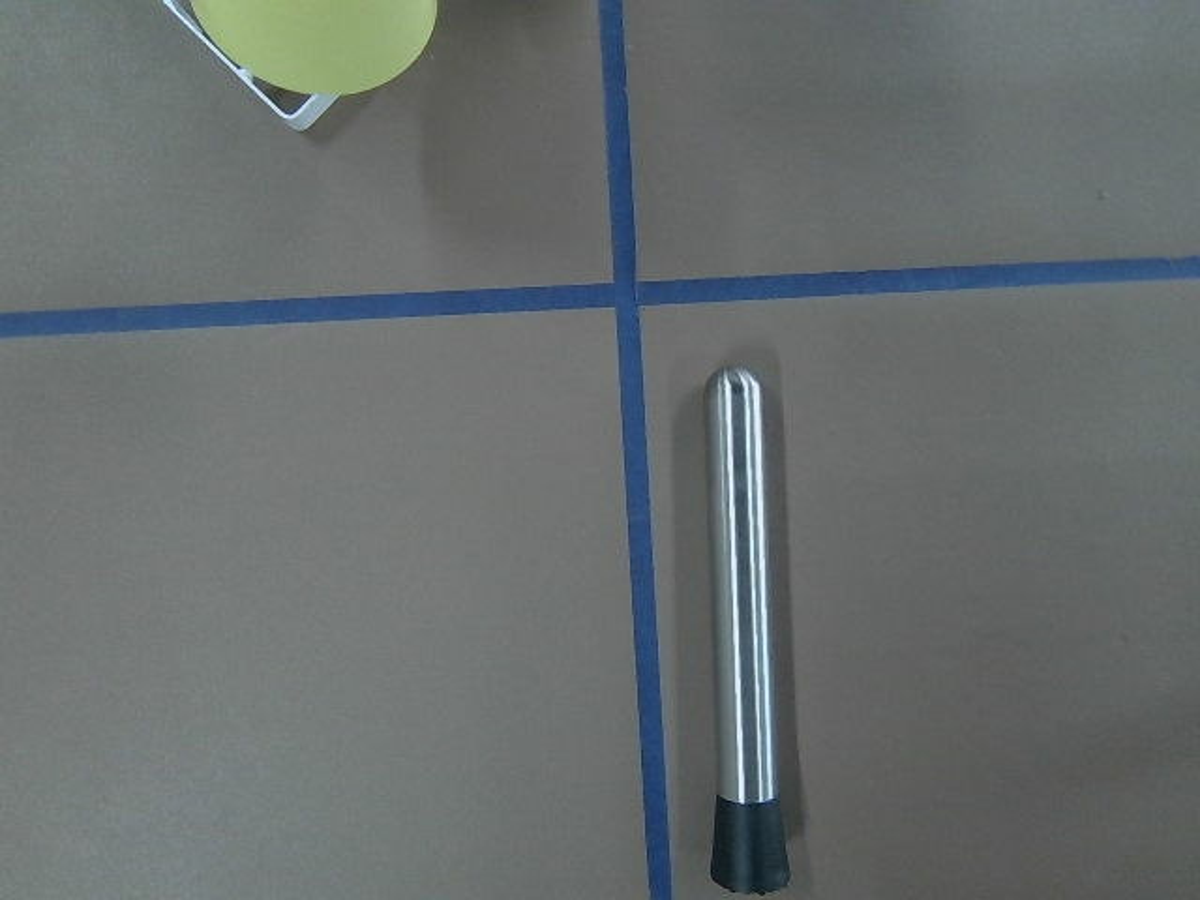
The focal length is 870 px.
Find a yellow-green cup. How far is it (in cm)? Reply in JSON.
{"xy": [302, 45], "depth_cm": 26.4}
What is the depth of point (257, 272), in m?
0.355
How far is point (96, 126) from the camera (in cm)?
35.0
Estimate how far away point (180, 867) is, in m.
0.360
